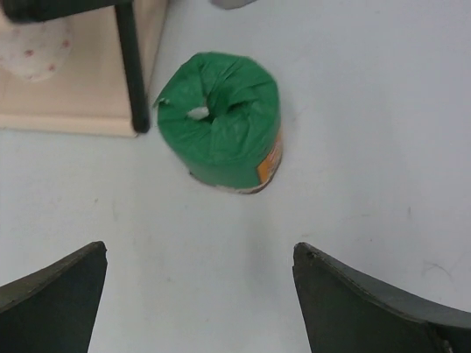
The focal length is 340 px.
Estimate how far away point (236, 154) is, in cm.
28.3
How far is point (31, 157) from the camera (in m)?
0.488
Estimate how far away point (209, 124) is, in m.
0.293
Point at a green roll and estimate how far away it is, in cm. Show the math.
Location: (219, 109)
Opposite edges: (219, 53), (219, 186)
Apparent size = 186 - 53 = 133 px
True size: about 12.2 cm
Depth = focal length * true size / apparent size = 340 * 12.2 / 133 = 31.2 cm
